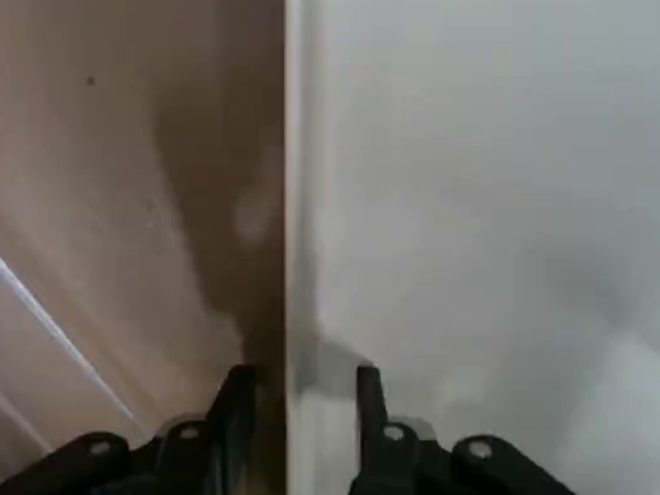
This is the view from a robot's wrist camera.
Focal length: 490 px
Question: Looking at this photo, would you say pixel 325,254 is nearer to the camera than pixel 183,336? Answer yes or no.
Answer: yes

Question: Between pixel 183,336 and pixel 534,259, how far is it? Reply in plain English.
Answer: Roughly 0.109 m.

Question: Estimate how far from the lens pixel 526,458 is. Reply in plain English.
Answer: Around 0.100 m.

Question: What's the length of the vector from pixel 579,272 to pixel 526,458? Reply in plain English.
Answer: Roughly 0.050 m.

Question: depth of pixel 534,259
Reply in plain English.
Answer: It's roughly 0.125 m from the lens.

